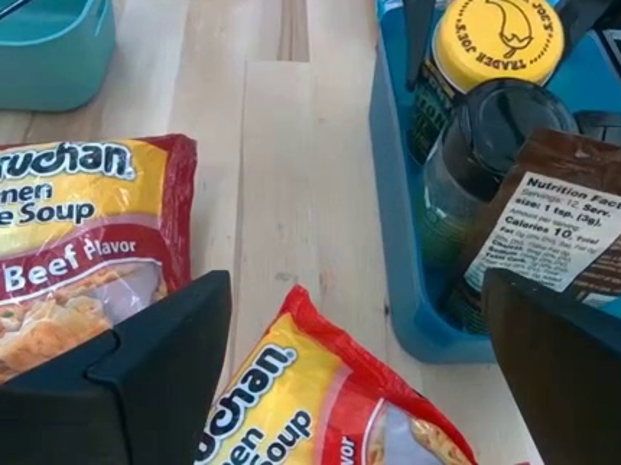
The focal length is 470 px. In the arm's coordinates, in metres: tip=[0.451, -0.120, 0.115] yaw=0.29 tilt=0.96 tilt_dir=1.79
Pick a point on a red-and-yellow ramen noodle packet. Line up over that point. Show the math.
Red-and-yellow ramen noodle packet: pixel (319, 410)
Where the gripper would land: (327, 386)
Offset right in the image ≈ -0.003 m
Offset up in the image ≈ -0.010 m
Image right, in the arm's axes = (cos(yaw), sin(yaw)) = (cos(0.29), sin(0.29)) = (0.958, 0.286)
Image up, in the arm's axes = (-sin(yaw), cos(yaw)) = (-0.286, 0.958)
Move = offset right * image right + offset up * image up = -0.003 * (0.958, 0.286) + (-0.010) * (-0.286, 0.958) = (0.000, -0.010) m
Target = tip + move = (0.451, -0.120) + (0.000, -0.010) = (0.451, -0.130) m
Length of the move = sqrt(0.000^2 + (-0.010)^2) = 0.010 m
Lined up already (within 0.02 m)? 0.010 < 0.02, so yes
